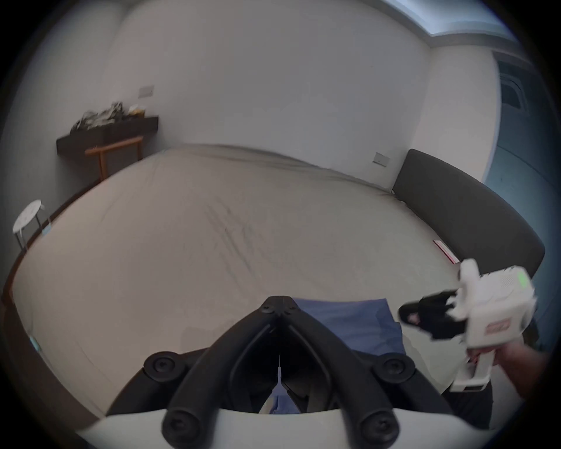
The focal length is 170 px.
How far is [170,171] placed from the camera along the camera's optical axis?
24.99 inches

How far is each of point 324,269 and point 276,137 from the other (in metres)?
1.138

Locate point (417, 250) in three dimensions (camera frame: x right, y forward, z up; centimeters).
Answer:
(61.8, 58.4, -11.3)

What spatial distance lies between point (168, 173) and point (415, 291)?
1044 mm

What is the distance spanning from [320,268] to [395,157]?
5.079ft

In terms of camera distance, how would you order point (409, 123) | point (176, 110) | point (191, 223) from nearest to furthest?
point (191, 223)
point (176, 110)
point (409, 123)

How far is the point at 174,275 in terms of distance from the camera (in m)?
0.265

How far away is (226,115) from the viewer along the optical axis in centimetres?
105.6

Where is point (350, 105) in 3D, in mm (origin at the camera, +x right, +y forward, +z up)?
(557, 1029, 962)

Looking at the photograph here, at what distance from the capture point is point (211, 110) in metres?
1.017

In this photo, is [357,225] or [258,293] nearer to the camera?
[258,293]

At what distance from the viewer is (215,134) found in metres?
1.135

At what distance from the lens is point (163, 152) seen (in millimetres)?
859

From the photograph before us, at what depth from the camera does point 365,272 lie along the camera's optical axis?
40.0 cm

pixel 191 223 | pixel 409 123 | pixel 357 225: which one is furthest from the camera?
pixel 409 123

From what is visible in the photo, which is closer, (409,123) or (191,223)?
(191,223)

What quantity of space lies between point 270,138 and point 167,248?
115.4 centimetres

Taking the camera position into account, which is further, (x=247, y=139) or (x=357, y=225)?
(x=247, y=139)

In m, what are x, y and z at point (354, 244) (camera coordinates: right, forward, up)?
(0.238, 0.498, -0.063)

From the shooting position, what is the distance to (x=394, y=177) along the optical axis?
1.392 m

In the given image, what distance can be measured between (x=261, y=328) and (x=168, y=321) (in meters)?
0.232

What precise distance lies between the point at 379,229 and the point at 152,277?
78.2 centimetres

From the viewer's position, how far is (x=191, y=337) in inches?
7.46
